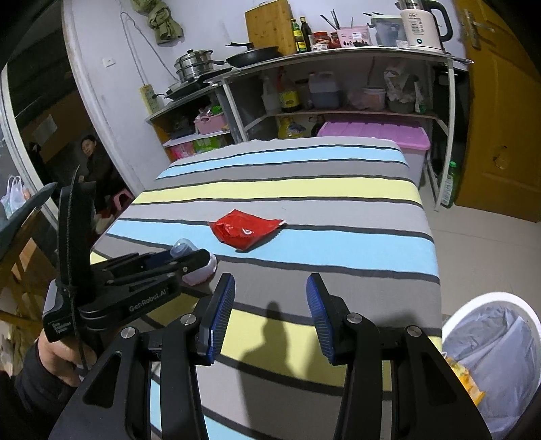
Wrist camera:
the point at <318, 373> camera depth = 0.120 metres.
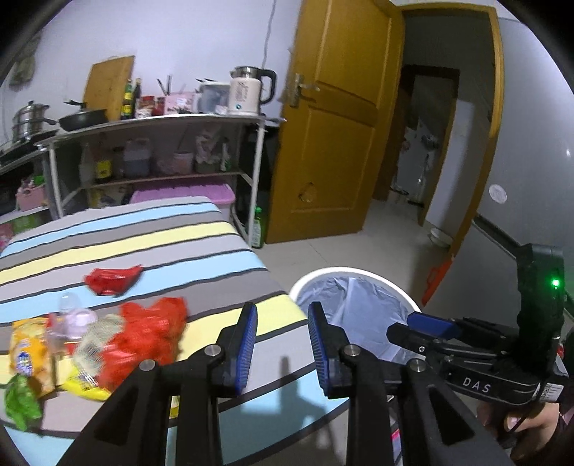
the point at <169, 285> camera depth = 0.246 metres.
